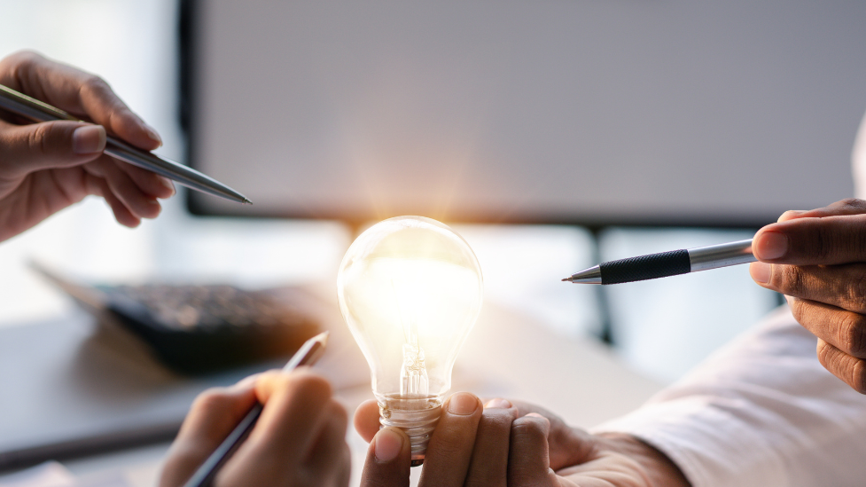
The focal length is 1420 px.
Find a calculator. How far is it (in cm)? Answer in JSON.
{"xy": [198, 320], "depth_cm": 80.2}
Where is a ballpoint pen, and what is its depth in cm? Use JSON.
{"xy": [113, 142], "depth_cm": 58.9}
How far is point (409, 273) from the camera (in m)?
0.535
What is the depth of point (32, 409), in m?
0.746
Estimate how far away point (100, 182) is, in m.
0.656
